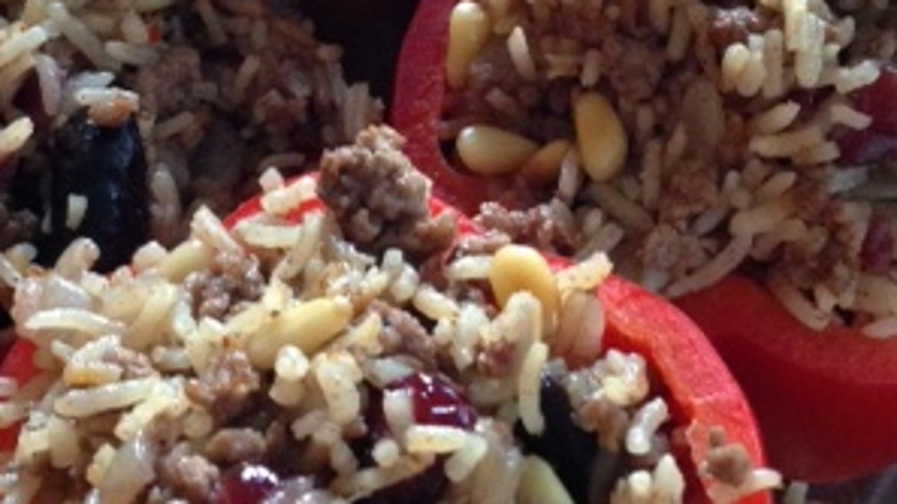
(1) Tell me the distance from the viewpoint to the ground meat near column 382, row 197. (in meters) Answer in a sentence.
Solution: The ground meat near column 382, row 197 sits about 0.304 meters away.
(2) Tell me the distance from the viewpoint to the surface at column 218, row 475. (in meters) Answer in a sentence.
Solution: The surface at column 218, row 475 sits about 0.283 meters away.
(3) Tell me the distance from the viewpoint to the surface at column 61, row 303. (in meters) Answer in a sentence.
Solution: The surface at column 61, row 303 sits about 0.306 meters away.
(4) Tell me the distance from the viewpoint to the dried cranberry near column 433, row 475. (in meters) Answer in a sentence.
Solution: The dried cranberry near column 433, row 475 sits about 0.284 meters away.
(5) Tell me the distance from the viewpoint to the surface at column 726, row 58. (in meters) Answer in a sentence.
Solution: The surface at column 726, row 58 sits about 0.320 meters away.
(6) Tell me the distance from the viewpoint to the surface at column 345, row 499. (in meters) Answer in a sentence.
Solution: The surface at column 345, row 499 sits about 0.283 meters away.
